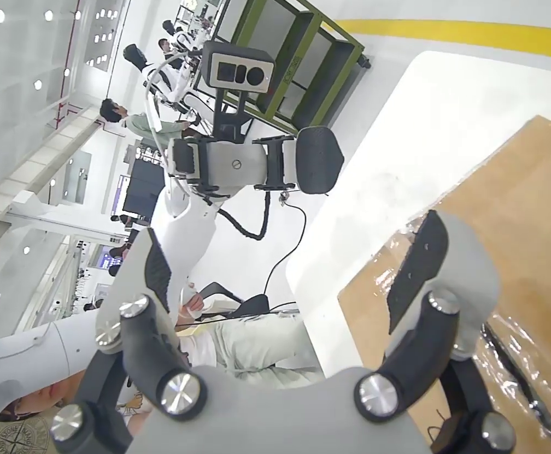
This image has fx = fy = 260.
less depth (the surface at (147,317) vs the surface at (69,160)): surface at (147,317)
less depth (the surface at (274,58) vs the surface at (476,110)): surface at (476,110)
less depth (the surface at (368,83) vs the surface at (193,7)): surface at (368,83)
distance from camera to the surface at (139,363) (cm): 7
